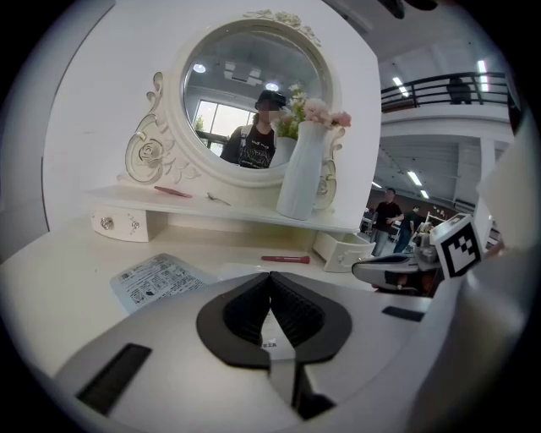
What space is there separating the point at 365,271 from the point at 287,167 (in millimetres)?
265

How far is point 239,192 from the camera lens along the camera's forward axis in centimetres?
33.6

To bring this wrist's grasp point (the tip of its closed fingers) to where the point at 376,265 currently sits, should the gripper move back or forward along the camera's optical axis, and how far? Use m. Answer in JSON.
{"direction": "forward", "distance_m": 0.036}

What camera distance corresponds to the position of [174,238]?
0.247 metres

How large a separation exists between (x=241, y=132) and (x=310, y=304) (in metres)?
0.394

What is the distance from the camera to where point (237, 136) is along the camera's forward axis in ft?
1.038

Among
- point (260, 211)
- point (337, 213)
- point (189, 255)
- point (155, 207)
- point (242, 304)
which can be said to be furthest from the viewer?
point (337, 213)

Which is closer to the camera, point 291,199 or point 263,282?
point 263,282

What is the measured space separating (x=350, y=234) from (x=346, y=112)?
341 millimetres

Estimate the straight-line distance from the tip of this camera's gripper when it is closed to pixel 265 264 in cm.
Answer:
15.1

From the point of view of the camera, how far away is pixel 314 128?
0.831ft

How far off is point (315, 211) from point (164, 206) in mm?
424

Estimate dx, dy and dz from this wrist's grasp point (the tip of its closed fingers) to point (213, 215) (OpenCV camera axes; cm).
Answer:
(-11.1, -5.1, 11.2)

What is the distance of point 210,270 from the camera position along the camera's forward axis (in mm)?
194

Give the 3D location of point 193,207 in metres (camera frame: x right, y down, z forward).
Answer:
(-0.138, -0.012, 0.213)

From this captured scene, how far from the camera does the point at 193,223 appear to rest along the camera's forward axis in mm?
318

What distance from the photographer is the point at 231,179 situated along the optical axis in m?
0.316

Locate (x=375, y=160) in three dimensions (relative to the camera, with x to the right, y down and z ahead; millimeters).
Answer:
(551, -279, 519)

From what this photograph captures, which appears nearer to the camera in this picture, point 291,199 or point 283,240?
point 291,199

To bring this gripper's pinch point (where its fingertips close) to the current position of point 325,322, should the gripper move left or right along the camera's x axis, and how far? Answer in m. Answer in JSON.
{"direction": "right", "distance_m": 0.018}

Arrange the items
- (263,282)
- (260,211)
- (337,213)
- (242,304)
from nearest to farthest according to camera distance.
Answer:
(242,304) → (263,282) → (260,211) → (337,213)

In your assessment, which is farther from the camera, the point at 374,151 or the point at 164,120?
the point at 374,151

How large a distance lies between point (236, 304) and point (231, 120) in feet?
1.307

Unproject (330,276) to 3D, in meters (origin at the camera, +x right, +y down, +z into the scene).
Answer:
(0.134, 0.138, 0.250)

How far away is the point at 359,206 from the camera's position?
21.60 inches

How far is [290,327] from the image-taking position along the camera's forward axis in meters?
0.075

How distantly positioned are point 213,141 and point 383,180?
17.832 ft
